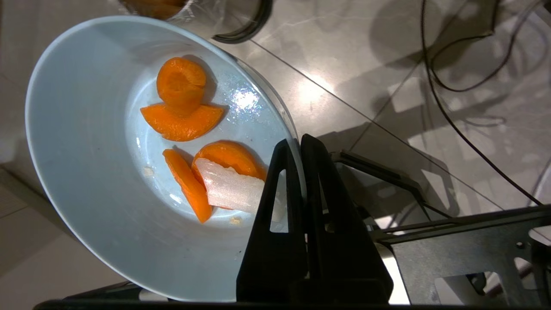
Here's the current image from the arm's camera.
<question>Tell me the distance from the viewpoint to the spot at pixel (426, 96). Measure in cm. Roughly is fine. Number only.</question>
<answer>67</answer>
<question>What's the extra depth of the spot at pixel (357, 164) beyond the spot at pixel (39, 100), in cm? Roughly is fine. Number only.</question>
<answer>43</answer>
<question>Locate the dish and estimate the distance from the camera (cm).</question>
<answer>(99, 141), 13 cm</answer>
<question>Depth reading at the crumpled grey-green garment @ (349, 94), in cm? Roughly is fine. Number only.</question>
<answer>can't see any crumpled grey-green garment</answer>
